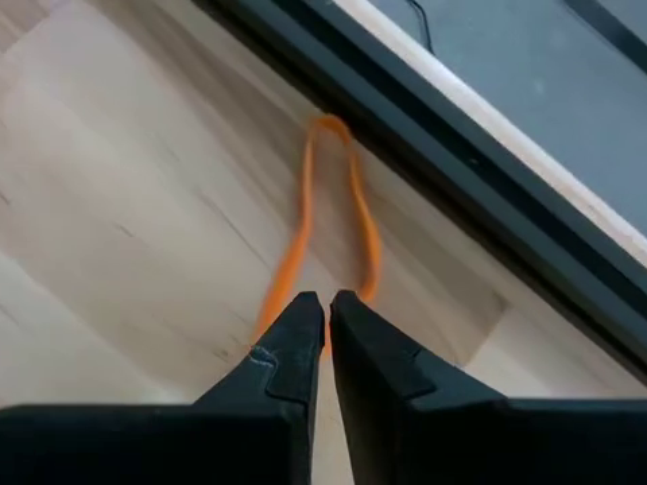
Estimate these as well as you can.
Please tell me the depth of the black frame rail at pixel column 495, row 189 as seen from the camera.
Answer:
5.3 inches
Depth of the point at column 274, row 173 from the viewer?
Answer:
5.5 inches
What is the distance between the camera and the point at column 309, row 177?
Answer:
5.5 inches
